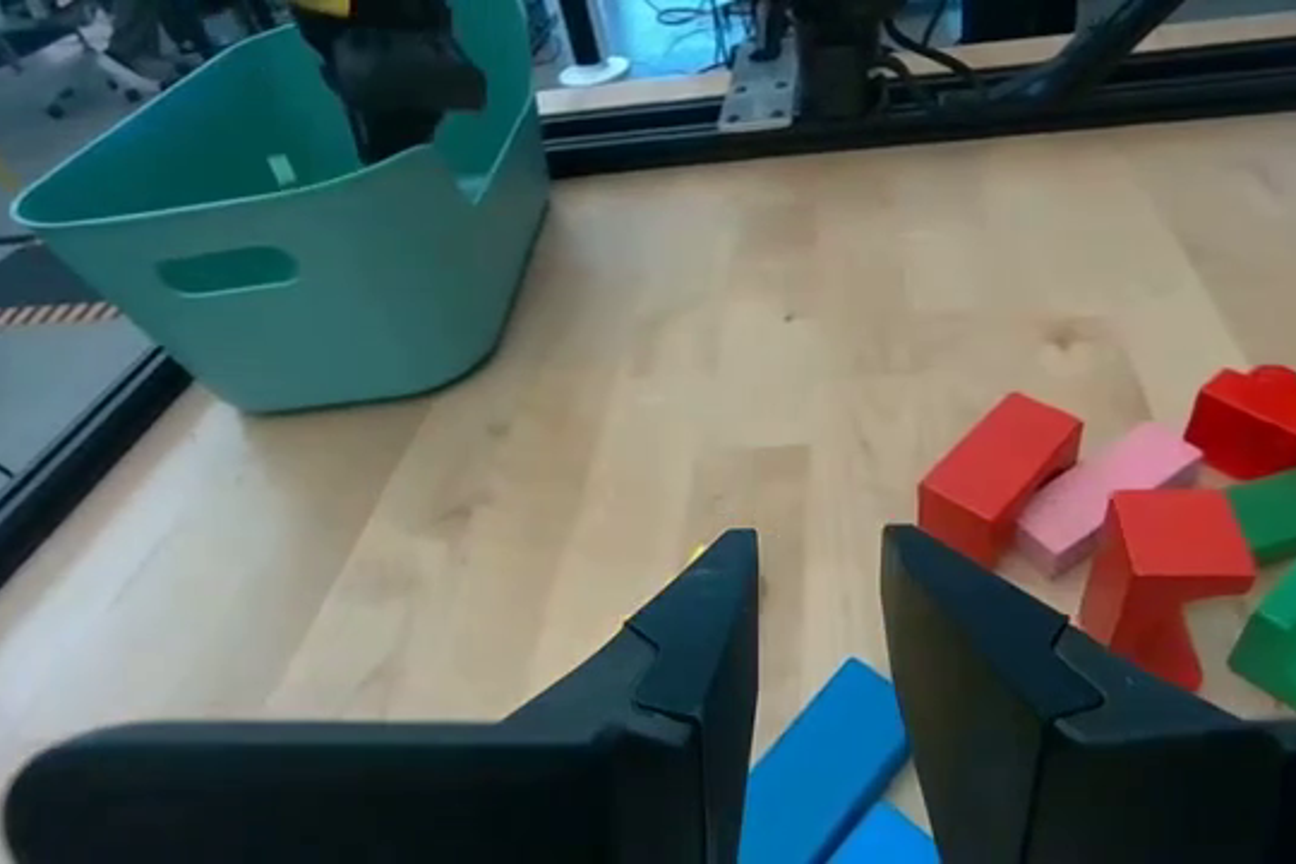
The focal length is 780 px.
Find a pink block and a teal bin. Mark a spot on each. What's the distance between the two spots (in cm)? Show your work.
Pink block: at (1150, 459), depth ≈ 28.2 cm
Teal bin: at (318, 274), depth ≈ 32.6 cm
Offset across the image ≈ 33.7 cm
Depth offset = 32.6 - 28.2 = 4.4 cm
Total distance = sqrt(offset across the image^2 + depth offset^2) = sqrt(33.7^2 + 4.4^2) = 34.0 cm
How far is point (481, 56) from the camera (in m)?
0.501
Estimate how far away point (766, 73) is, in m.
0.585
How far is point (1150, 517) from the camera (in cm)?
20.7
